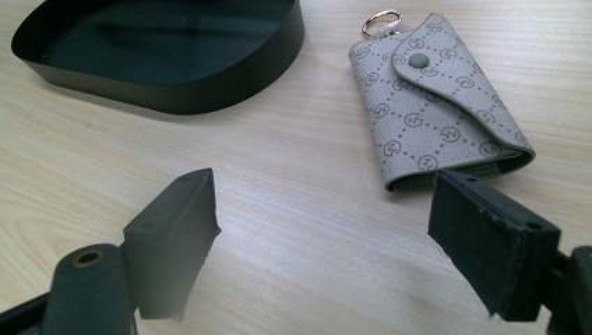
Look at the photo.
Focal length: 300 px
lens-to-pixel <535, 122> distance: 16.0 cm
pixel <215, 88> compared to pixel <412, 226>, nearer: pixel <412, 226>
distance between pixel <215, 88> and pixel <528, 211>: 17.7 cm
pixel <528, 211> camera distance: 6.9 cm
nearer the camera, pixel <563, 302> or pixel <14, 98>: pixel <563, 302>
